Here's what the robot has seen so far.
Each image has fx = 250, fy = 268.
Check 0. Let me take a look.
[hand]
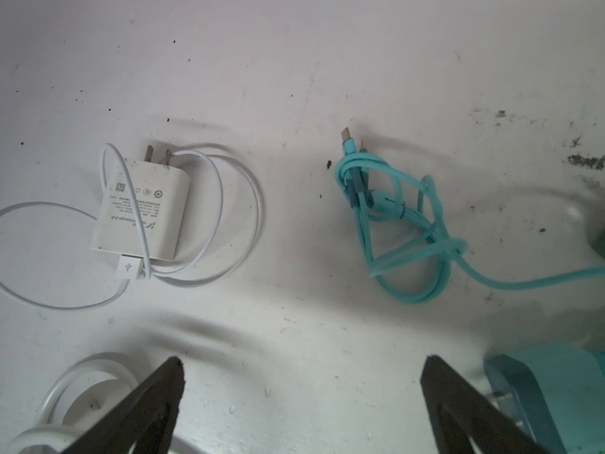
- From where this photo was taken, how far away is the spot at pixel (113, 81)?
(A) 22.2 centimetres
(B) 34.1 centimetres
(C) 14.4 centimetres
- (A) 22.2 centimetres
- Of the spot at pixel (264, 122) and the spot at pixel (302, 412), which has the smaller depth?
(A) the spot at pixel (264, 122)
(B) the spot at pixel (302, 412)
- (B) the spot at pixel (302, 412)
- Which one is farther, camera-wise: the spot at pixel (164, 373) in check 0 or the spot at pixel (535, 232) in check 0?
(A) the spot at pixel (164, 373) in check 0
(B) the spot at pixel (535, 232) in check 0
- (B) the spot at pixel (535, 232) in check 0
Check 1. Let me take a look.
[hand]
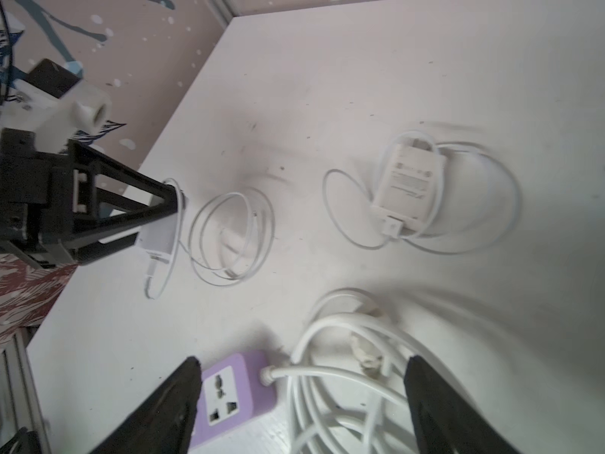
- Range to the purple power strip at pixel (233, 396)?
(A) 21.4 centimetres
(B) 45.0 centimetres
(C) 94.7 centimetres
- (A) 21.4 centimetres
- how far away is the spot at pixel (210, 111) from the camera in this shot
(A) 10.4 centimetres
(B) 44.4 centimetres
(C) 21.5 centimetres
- (B) 44.4 centimetres
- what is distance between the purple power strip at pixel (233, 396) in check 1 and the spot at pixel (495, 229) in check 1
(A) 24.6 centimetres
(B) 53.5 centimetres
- (A) 24.6 centimetres
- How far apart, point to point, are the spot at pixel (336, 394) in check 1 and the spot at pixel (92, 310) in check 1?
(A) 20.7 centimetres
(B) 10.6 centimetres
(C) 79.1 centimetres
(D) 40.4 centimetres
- (D) 40.4 centimetres
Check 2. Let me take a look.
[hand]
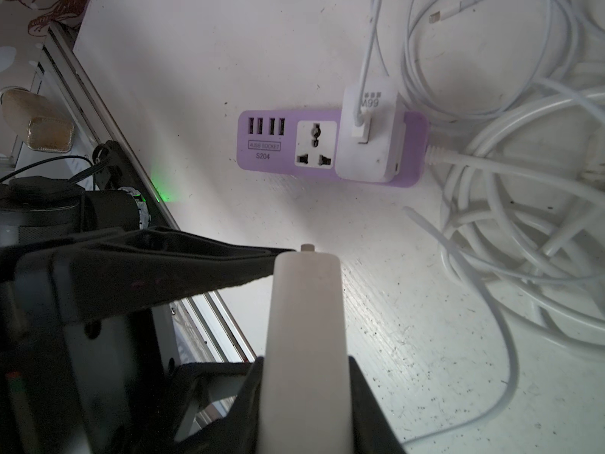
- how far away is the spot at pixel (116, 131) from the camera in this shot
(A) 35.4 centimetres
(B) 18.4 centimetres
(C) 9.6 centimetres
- (A) 35.4 centimetres
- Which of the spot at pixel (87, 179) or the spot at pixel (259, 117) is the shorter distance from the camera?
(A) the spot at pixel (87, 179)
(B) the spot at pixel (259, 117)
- (B) the spot at pixel (259, 117)
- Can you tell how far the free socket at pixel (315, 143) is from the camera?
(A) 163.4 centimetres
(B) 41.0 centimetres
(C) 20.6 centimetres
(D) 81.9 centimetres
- (C) 20.6 centimetres
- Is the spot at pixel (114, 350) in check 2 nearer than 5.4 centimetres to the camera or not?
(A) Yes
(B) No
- (B) No
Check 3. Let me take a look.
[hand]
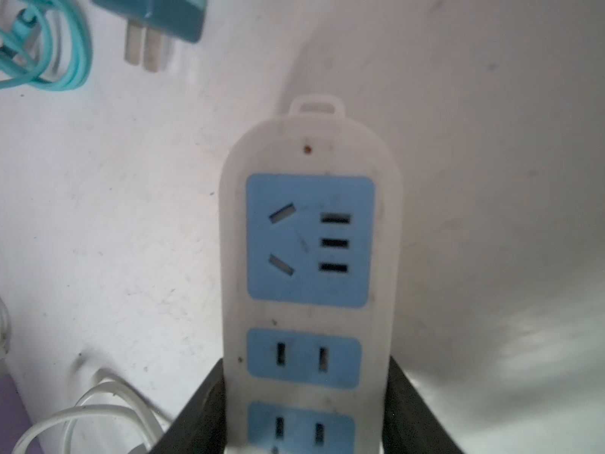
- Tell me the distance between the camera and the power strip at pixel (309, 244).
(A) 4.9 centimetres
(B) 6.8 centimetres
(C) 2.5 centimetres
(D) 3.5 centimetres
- (B) 6.8 centimetres
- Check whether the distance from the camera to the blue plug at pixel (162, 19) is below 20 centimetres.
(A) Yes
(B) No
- (A) Yes
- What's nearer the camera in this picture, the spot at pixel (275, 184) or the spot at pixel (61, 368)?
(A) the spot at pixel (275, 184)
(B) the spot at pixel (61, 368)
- (A) the spot at pixel (275, 184)
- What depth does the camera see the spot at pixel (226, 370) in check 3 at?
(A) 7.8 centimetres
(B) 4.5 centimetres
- (A) 7.8 centimetres
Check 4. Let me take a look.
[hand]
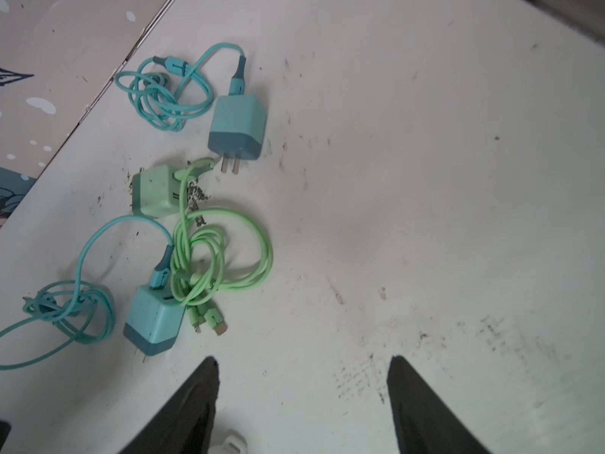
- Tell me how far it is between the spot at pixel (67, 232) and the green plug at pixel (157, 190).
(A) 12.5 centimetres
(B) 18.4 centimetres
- (B) 18.4 centimetres
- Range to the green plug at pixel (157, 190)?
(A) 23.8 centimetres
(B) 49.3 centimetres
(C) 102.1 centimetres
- (A) 23.8 centimetres
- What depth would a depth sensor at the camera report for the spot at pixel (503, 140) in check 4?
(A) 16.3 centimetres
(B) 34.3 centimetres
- (A) 16.3 centimetres
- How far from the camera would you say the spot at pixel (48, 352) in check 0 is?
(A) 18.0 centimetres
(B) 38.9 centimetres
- (A) 18.0 centimetres
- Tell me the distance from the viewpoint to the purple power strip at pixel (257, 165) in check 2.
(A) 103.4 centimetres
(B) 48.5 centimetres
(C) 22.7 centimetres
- (C) 22.7 centimetres
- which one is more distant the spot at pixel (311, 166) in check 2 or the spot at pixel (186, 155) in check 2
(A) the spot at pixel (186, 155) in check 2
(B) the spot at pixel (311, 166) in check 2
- (A) the spot at pixel (186, 155) in check 2
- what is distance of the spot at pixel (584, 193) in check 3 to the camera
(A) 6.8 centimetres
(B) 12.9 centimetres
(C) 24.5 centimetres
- (A) 6.8 centimetres
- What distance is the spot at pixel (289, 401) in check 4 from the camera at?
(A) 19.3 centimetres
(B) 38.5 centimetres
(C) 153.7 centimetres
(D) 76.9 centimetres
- (A) 19.3 centimetres
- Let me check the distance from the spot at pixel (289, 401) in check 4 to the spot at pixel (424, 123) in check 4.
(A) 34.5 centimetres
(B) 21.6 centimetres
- (B) 21.6 centimetres
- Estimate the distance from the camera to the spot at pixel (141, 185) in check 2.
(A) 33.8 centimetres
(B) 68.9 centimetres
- (A) 33.8 centimetres
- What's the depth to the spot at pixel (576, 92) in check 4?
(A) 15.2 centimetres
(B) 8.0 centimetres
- (A) 15.2 centimetres
